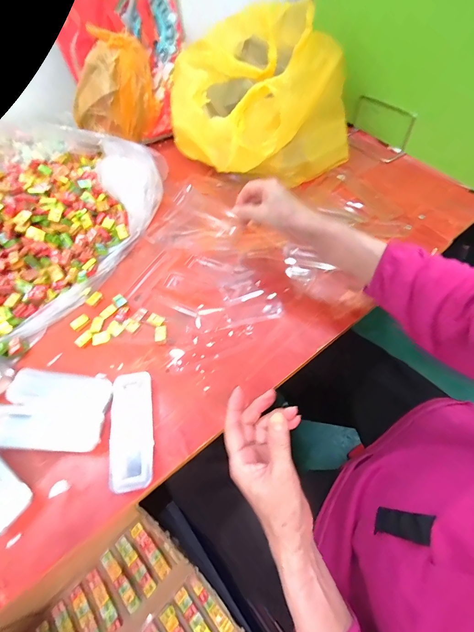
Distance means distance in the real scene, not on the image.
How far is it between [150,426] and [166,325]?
0.154 metres

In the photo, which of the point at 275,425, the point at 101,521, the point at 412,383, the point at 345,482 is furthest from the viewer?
the point at 412,383

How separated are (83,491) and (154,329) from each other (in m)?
0.229

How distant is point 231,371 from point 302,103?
500 millimetres

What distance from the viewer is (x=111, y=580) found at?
63.9 centimetres

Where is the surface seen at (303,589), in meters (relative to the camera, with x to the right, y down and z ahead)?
(0.061, 0.252, 0.277)

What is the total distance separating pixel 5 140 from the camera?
66.2cm

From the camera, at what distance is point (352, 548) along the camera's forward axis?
0.383 metres

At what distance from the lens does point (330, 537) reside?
41.8cm

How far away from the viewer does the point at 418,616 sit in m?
0.261

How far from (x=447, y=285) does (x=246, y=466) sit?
313mm

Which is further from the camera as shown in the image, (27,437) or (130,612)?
(130,612)

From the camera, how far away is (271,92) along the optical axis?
0.498 m

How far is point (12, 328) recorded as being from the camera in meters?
0.481

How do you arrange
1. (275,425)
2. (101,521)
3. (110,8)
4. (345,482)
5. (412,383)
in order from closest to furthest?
(275,425) → (101,521) → (345,482) → (412,383) → (110,8)

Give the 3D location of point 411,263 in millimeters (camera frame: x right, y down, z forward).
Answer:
(217, -65, 375)

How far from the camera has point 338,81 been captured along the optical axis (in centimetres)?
60.5

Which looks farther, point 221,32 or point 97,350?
point 221,32

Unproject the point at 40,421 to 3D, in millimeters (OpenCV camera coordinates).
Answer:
(-258, 138, 396)

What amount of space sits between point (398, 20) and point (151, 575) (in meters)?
1.111

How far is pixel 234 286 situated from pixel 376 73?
0.539 metres

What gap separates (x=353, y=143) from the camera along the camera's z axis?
0.745 m

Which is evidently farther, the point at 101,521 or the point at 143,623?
the point at 143,623
